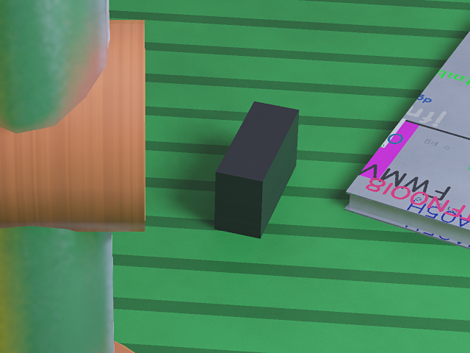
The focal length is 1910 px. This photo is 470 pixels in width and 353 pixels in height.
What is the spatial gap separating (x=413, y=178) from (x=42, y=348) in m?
0.280

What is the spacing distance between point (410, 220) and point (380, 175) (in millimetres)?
31

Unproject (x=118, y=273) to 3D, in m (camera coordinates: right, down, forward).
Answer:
(-0.054, 0.045, 0.882)

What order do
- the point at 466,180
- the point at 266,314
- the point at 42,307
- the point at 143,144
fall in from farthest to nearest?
the point at 466,180 > the point at 266,314 > the point at 42,307 > the point at 143,144

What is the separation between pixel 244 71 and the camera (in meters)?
1.024

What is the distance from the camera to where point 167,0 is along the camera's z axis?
1.082m

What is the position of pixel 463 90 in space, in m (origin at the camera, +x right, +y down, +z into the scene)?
(0.119, -0.044, 0.993)

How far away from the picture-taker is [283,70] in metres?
1.026

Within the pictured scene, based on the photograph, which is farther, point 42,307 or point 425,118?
point 425,118

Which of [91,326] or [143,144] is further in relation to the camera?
[91,326]

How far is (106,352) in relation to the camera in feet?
2.400

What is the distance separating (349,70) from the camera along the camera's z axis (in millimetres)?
1028

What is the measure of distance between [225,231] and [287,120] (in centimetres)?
6.3

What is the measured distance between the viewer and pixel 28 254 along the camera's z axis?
2.231 feet

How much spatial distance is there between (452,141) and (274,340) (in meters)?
0.168

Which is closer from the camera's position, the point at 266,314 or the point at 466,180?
the point at 266,314

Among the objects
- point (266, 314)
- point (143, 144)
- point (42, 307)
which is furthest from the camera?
point (266, 314)

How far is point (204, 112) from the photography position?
0.992 m

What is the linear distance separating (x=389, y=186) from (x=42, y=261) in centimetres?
28.1

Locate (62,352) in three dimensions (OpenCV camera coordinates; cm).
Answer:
(-6.4, 6.5, 71.0)

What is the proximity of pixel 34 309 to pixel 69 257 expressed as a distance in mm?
25

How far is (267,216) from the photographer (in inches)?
35.91

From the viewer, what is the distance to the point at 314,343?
0.846 meters
